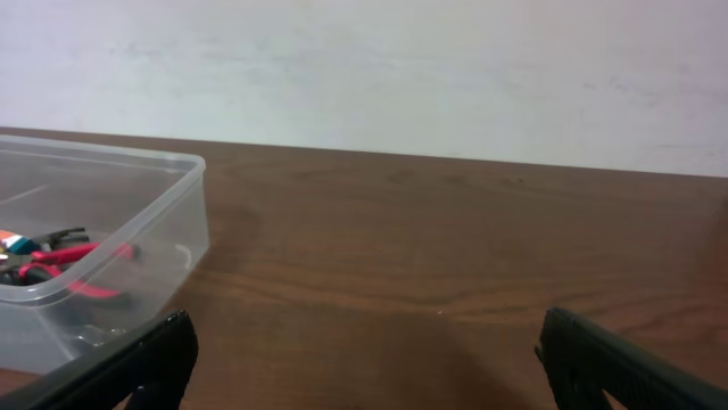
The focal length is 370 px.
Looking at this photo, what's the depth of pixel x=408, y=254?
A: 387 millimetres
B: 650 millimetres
A
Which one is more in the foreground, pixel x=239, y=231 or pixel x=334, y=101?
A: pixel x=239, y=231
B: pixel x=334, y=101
A
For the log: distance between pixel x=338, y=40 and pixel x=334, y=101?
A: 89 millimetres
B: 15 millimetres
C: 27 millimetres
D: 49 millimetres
A
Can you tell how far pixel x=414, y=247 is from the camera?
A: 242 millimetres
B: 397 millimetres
B
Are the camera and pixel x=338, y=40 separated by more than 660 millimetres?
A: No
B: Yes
A
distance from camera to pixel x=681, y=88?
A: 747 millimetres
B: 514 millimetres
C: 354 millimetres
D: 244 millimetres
B
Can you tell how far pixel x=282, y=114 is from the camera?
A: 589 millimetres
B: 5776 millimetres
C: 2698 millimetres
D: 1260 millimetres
A
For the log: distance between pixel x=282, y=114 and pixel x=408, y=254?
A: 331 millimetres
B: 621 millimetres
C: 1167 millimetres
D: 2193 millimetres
A
